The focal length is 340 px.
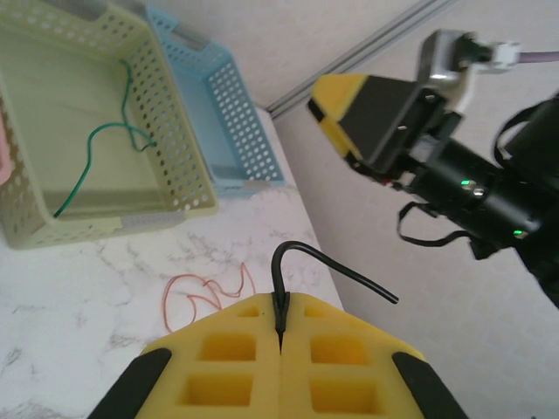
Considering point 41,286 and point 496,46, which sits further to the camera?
point 41,286

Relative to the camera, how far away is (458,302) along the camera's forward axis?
2.405 feet

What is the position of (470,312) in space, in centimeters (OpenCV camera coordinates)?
(41.1, 22.1, 72.1)

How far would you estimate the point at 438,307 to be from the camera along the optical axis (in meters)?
0.754

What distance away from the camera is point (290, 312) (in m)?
0.079

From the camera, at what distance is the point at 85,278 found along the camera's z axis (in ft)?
1.126

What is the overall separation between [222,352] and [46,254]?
0.325 metres

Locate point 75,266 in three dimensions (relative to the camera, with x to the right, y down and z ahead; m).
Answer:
(-0.204, 0.058, 0.340)

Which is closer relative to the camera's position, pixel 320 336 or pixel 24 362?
pixel 320 336

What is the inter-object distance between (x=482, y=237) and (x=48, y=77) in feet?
1.607

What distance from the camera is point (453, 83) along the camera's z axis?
0.255 m

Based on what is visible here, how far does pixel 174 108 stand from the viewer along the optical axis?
1.501 feet

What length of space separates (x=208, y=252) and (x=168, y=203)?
94 mm

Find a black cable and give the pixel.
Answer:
[341, 269]

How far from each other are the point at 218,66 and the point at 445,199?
1.794ft

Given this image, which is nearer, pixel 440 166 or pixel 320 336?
pixel 320 336

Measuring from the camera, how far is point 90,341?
1.059 ft

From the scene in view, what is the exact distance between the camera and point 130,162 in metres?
0.450
